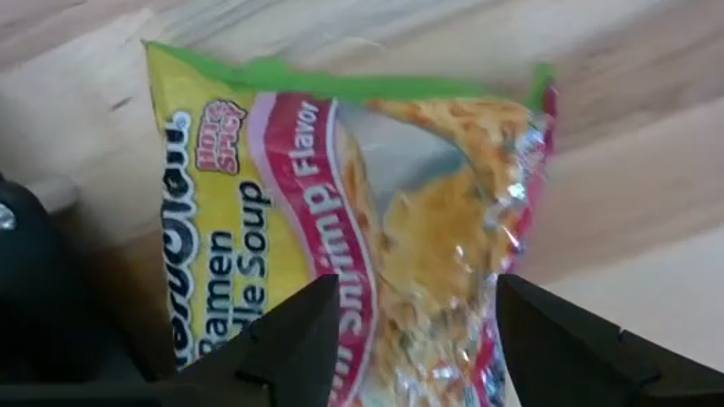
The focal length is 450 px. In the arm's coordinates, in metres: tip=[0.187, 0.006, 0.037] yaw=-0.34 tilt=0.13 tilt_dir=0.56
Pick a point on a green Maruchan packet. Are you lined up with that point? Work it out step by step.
Green Maruchan packet: at (359, 177)
Spot straight below the gripper: (416, 290)
Gap right in the picture ≈ -0.014 m
Gap up in the picture ≈ 0.028 m
Picture right, in the arm's axes = (cos(yaw), sin(yaw)) = (cos(-0.34), sin(-0.34)) = (0.943, -0.333)
Picture up, in the arm's axes = (-sin(yaw), cos(yaw)) = (0.333, 0.943)
Move = gap right × picture right + gap up × picture up = -0.014 × (0.943, -0.333) + 0.028 × (0.333, 0.943) = (-0.004, 0.031) m
Target = tip + move = (0.187, 0.006) + (-0.004, 0.031) = (0.183, 0.037) m
Length of the move = √((-0.004)² + 0.031²) = 0.031 m
Lined up (within 0.02 m)? 0.031 ≥ 0.02, so no
